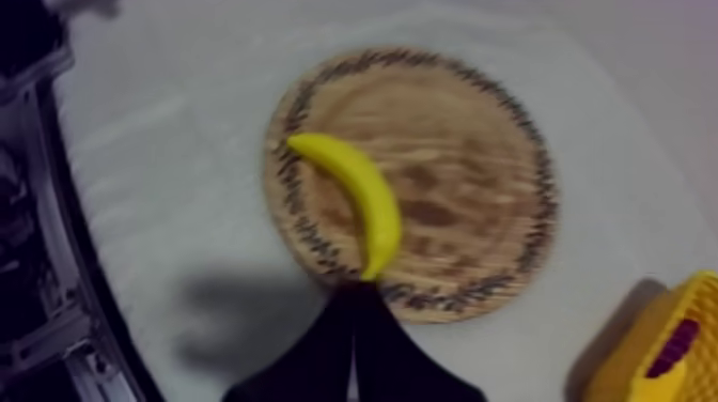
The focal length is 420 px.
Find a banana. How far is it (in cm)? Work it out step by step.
Pixel: (325, 150)
Endpoints: (321, 134), (390, 260)
Size in the image = √((390 - 321)² + (260 - 134)²) = 144 px
Physical size ≈ 12.7 cm
Depth = focal length × physical size / size in the image = 420 × 12.7 / 144 = 37.0 cm
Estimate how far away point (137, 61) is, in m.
0.387
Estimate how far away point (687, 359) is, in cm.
37.1
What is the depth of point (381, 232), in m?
0.340
